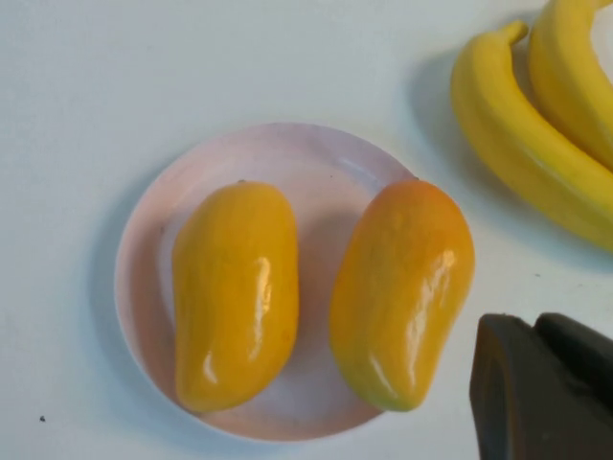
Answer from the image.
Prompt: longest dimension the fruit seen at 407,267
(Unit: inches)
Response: Best guess, 4.1 in.

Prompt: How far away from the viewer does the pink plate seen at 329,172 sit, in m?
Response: About 0.358 m from the camera.

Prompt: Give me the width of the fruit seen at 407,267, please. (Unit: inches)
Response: Maybe 2.4 in.

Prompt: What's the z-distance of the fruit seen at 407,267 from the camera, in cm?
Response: The fruit seen at 407,267 sits about 26.1 cm away.

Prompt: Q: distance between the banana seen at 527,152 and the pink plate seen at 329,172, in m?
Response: About 0.113 m apart.

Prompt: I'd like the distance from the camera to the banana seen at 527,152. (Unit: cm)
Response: 32.2 cm or so.

